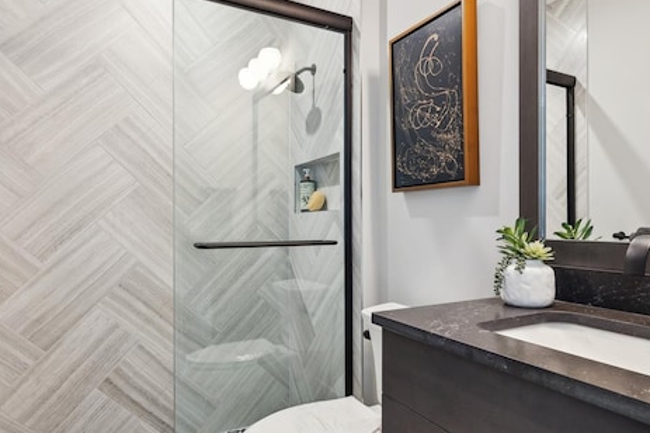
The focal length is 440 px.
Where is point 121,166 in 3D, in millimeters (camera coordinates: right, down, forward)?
(-1042, -255, 2334)

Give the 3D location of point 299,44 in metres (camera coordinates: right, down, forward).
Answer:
(-0.11, -0.79, 2.03)

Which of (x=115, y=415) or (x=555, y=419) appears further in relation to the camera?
(x=115, y=415)

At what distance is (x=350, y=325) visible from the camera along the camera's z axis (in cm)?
209

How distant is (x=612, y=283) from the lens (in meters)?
1.07

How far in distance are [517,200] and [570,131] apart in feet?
0.84

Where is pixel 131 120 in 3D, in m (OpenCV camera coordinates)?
(-1.00, -0.50, 2.36)

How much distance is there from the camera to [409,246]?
187cm

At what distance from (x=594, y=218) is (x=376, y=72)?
1277 millimetres

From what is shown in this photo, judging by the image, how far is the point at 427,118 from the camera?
167 cm

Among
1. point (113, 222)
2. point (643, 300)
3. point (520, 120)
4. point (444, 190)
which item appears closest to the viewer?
point (643, 300)

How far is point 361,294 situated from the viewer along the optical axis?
6.70ft

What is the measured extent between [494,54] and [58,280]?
7.18 ft

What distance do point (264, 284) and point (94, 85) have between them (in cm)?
134

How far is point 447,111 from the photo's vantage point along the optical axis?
5.13ft

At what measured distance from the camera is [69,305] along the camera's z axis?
2.23m

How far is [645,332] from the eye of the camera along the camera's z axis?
88 cm

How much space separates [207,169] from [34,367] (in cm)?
129

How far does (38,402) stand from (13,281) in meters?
0.59

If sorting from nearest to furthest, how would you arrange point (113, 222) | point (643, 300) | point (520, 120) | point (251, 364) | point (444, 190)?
point (643, 300) < point (520, 120) < point (444, 190) < point (251, 364) < point (113, 222)

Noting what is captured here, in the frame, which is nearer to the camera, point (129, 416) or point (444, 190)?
point (444, 190)

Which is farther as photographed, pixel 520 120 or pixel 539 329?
pixel 520 120

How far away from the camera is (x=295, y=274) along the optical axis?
2054 millimetres
